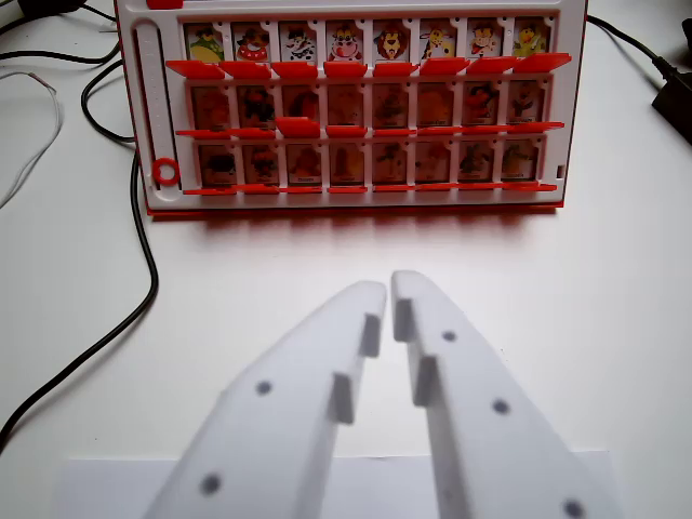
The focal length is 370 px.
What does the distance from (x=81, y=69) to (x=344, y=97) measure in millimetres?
308

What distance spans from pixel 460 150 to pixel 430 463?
0.669 ft

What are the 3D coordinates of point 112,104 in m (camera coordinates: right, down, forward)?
(-0.224, -0.137, 0.355)

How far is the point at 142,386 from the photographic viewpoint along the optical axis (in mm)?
221

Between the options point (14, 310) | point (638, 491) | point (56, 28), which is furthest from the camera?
point (56, 28)

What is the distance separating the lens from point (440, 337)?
0.076 m

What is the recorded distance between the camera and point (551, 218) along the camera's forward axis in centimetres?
28.3

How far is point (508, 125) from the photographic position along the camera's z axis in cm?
25.4

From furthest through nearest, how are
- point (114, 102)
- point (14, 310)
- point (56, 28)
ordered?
point (56, 28), point (114, 102), point (14, 310)

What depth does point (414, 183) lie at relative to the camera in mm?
278

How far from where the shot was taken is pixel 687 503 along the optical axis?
186 millimetres

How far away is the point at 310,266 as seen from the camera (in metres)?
0.263

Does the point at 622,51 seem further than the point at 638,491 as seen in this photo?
Yes

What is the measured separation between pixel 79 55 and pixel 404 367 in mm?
454

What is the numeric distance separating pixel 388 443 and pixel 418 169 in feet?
0.605

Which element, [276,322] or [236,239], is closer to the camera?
[276,322]

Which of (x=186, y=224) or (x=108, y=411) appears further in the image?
(x=186, y=224)

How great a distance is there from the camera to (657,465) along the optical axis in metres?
0.196

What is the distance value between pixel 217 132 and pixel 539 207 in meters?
0.243

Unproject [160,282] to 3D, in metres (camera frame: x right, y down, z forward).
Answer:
(-0.130, 0.024, 0.258)

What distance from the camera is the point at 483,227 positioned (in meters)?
0.280

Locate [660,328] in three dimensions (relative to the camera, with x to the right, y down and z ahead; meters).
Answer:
(0.196, 0.051, 0.236)

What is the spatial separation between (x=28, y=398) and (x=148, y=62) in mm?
221
